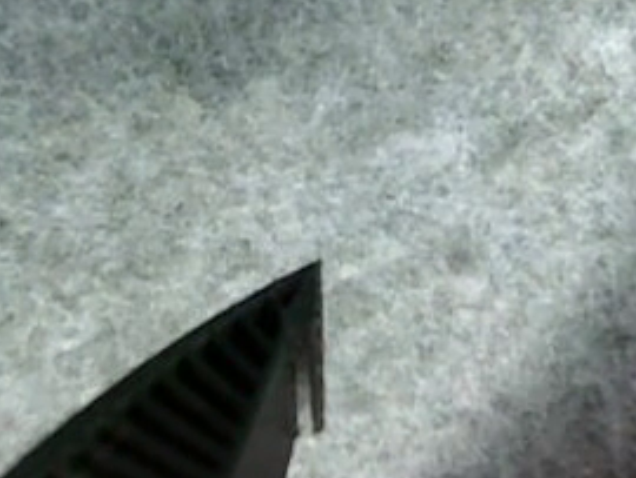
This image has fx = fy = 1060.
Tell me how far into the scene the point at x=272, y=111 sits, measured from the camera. 15.3 centimetres
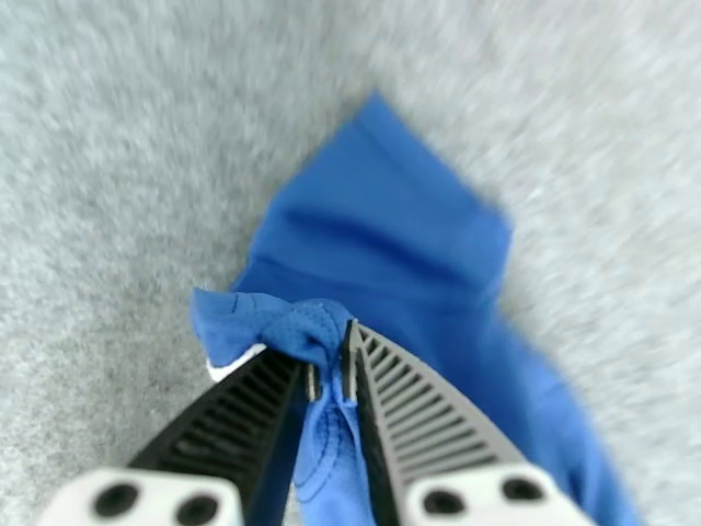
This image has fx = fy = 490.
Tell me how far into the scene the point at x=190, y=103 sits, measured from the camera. 23.9 centimetres
